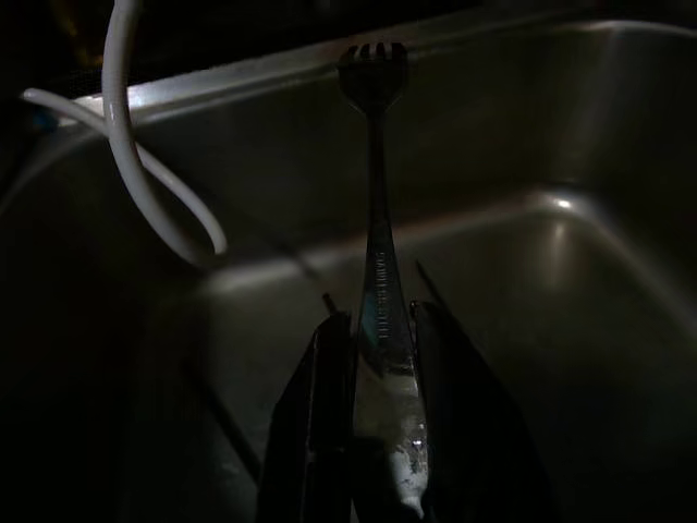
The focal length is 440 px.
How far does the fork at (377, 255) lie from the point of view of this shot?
Around 117 millimeters.
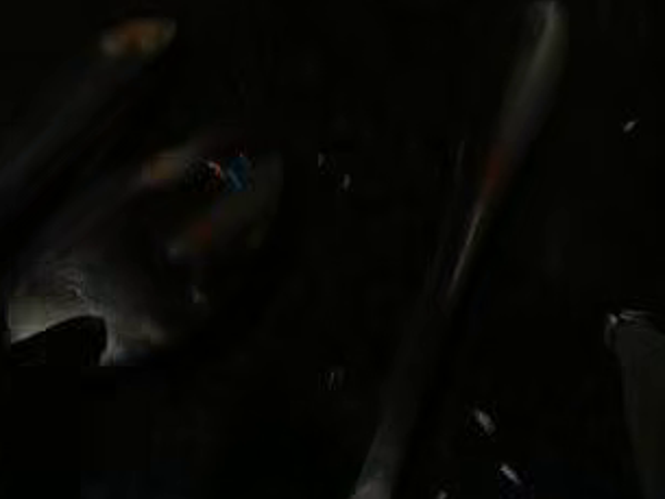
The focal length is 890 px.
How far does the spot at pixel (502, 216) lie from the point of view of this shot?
Around 175 millimeters.
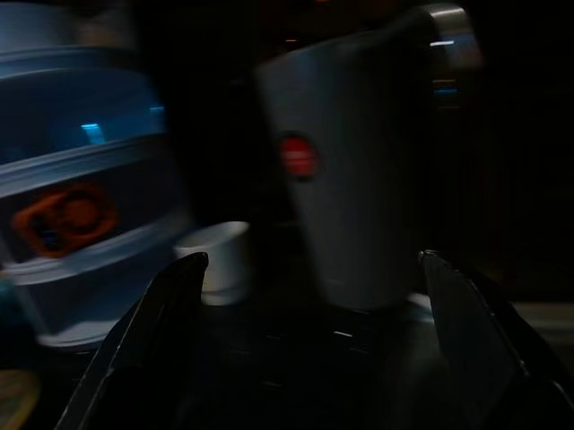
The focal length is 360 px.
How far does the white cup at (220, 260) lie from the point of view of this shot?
Around 419 millimeters.
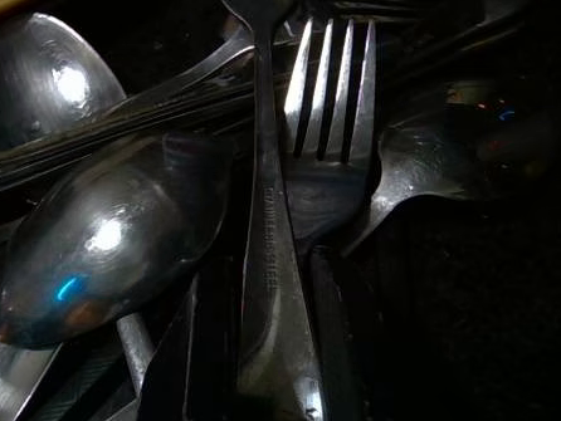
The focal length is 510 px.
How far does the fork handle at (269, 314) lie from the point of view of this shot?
Around 98 millimeters.
